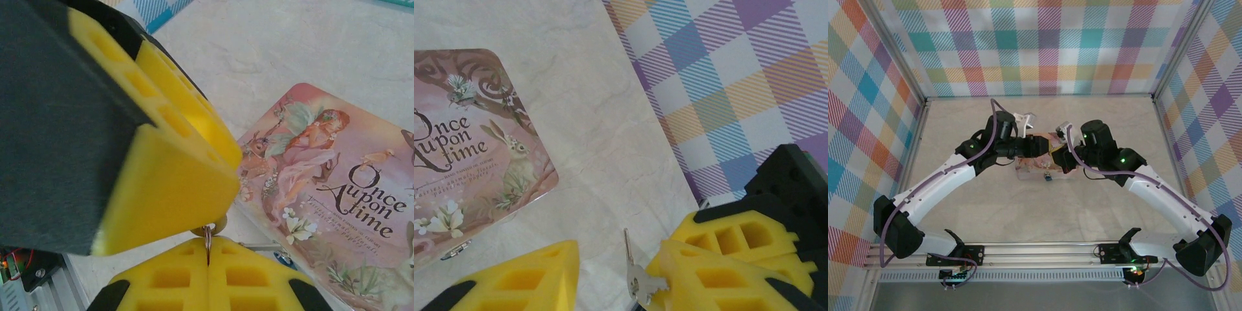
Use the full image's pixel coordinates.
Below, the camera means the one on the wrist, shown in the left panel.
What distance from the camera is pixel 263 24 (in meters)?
0.538

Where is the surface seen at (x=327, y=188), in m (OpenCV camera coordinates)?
(0.129, 0.034, 0.263)

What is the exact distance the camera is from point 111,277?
14.81 inches

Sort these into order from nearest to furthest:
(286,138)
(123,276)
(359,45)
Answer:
(123,276) → (286,138) → (359,45)

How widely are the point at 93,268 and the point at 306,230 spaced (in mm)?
325

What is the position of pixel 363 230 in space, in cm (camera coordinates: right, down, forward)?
(14.9, 6.9, 23.6)

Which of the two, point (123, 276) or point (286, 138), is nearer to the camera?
point (123, 276)

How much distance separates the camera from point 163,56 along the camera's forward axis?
106 millimetres

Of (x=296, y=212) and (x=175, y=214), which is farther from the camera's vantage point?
(x=296, y=212)

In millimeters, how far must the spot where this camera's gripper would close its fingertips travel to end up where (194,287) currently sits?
32

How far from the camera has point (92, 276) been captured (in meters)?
0.387

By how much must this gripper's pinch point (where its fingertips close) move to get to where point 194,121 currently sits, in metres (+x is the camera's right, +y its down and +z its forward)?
(-0.006, -0.049, 0.009)

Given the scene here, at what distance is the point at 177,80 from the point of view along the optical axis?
10.0 centimetres

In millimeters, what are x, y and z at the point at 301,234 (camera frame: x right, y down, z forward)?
(96, 77, 249)

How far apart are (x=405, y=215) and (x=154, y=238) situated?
26.2 centimetres

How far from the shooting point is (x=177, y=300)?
59 mm

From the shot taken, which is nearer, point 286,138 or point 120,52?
point 120,52

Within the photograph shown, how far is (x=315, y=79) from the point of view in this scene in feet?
1.421

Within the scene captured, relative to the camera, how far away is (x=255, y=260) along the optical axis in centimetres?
7.3

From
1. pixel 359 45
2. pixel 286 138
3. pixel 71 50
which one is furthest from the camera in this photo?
pixel 359 45

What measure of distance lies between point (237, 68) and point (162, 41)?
0.750ft

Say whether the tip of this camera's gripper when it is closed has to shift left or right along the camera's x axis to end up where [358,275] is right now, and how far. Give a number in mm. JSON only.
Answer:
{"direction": "right", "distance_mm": 134}

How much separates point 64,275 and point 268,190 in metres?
0.351

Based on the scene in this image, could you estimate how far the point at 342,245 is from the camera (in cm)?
23.5

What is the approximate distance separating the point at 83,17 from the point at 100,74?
26mm

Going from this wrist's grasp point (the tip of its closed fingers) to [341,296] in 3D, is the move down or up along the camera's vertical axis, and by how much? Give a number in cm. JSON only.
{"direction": "down", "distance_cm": 8.6}

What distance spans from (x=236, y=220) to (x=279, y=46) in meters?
0.351
